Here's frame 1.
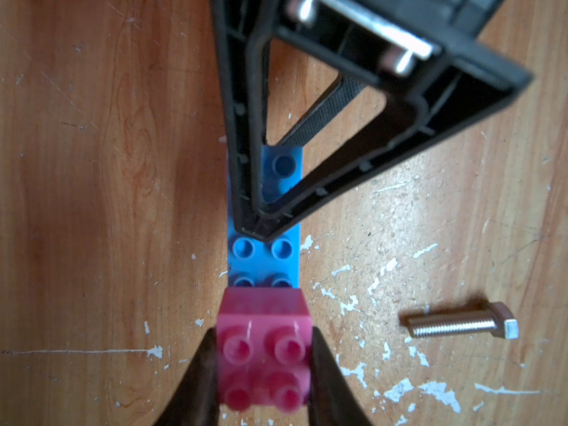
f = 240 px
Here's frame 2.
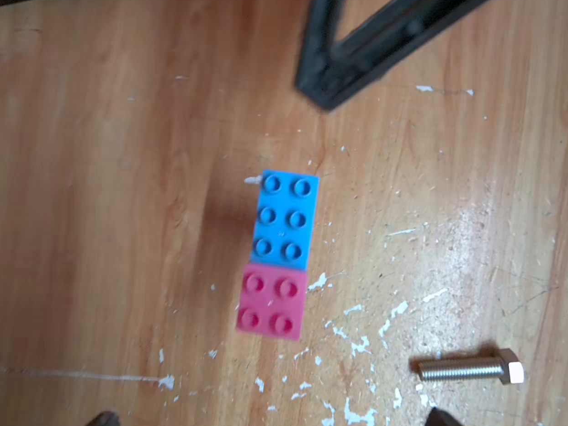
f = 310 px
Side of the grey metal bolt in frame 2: right.
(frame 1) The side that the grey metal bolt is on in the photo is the right.
